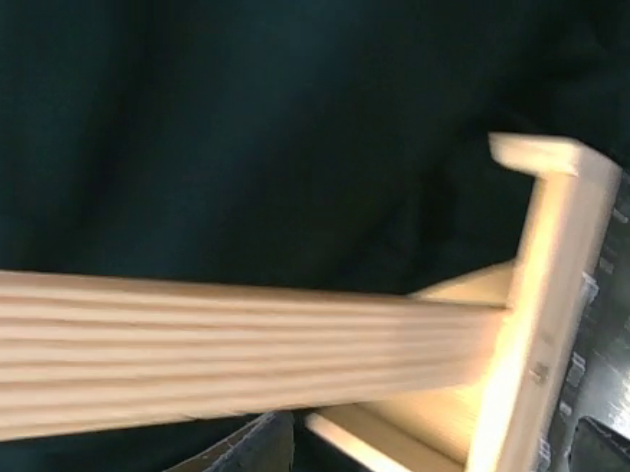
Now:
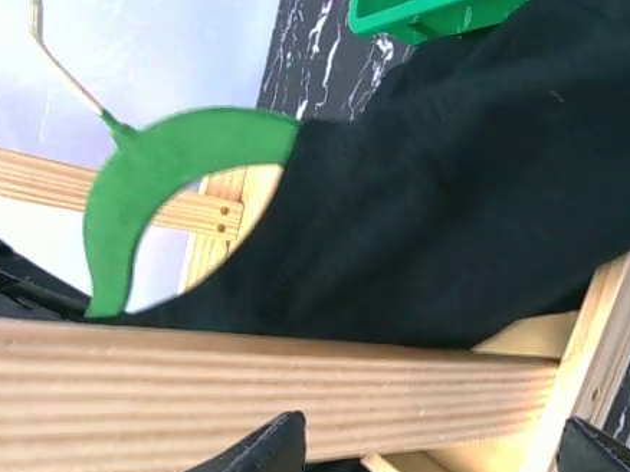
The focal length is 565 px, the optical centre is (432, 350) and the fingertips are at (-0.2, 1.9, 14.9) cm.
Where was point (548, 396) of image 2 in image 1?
[499, 342]
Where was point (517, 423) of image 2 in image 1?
[470, 371]
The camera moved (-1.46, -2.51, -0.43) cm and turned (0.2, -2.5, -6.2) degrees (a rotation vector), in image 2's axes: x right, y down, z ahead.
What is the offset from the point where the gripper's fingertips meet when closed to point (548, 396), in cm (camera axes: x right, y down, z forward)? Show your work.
Same point in image 1: (499, 342)
Lens distortion: small
Without the rotation = (499, 342) rotated by (-0.2, 2.5, 6.2) degrees = (524, 353)
Shift in y = 353 - 396 = -43 px
Pixels from centre = 353 - 350 = 3 px
Depth = (focal length × move down - pixels from centre × move ahead) / shift = (565 × (-2.51) - 3 × (-0.43)) / (-43) = (-1418.15 - (-1.29)) / (-43) = -1416.86 / (-43) = 33.0 cm
Right of the camera = (x - centre x) × depth / focal length = (548 - 432) × 33.0 / 565 = 6.8 cm
Down from the camera = (y - centre y) × depth / focal length = (396 - 350) × 33.0 / 565 = 2.7 cm
Offset = (right, down, depth) - fingertips = (6.8, 2.7, 33.0) - (-0.2, 1.9, 14.9) = (7.0, 0.8, 18.1) cm
Between the fingers? no
